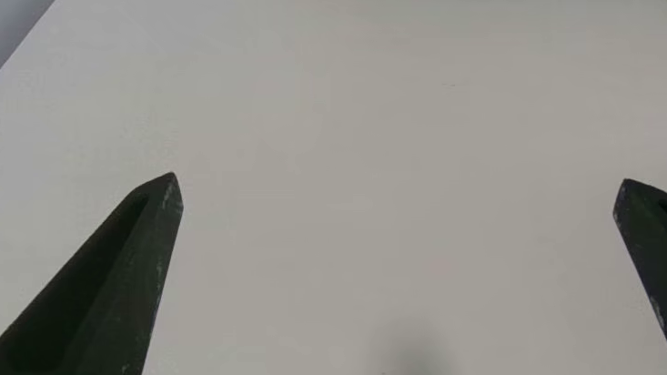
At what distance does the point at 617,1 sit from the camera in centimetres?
36.1

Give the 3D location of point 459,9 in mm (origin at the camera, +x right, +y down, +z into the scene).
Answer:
(79, -112, 372)

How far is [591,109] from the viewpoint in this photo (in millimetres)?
285

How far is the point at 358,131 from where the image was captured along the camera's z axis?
290mm

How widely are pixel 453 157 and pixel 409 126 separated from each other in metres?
0.031

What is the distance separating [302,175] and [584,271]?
12.6 centimetres

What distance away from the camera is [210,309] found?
21.8cm

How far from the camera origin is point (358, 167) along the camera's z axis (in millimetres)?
270

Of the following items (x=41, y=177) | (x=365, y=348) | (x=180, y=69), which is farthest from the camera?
(x=180, y=69)

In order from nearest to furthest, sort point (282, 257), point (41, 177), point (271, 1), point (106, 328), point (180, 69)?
point (106, 328), point (282, 257), point (41, 177), point (180, 69), point (271, 1)

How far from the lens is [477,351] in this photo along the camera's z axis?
0.637 ft

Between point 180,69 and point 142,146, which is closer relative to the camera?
point 142,146

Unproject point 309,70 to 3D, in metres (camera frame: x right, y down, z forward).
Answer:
(-0.013, -0.066, 0.335)

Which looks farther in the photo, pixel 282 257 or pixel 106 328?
pixel 282 257

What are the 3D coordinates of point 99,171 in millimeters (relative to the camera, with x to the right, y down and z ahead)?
(-112, -7, 285)

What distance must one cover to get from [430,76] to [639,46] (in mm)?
118

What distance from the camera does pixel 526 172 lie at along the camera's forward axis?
256mm

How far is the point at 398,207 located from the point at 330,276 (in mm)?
45

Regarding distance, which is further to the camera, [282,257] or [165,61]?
[165,61]

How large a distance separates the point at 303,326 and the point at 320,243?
3.9 cm

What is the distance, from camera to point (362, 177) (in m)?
0.264

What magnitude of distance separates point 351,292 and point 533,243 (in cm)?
7.4

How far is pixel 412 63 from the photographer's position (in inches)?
13.01
